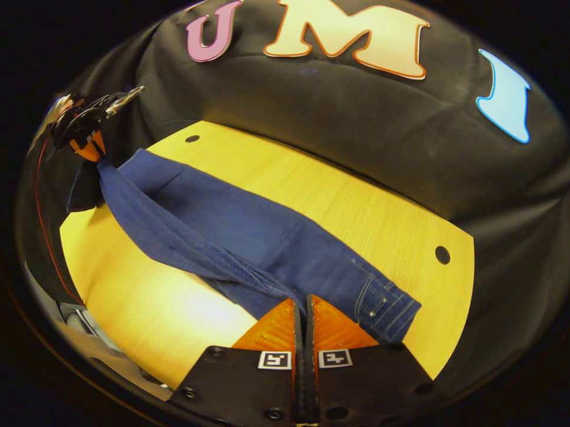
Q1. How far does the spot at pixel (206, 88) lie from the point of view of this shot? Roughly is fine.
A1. 15 inches

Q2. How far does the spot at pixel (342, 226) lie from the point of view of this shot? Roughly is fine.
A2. 14 inches

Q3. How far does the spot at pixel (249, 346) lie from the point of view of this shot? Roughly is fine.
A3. 3 inches

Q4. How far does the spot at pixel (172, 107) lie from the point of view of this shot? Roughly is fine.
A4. 19 inches

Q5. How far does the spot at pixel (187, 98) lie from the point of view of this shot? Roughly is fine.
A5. 17 inches

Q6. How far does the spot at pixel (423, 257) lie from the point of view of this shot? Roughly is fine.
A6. 12 inches

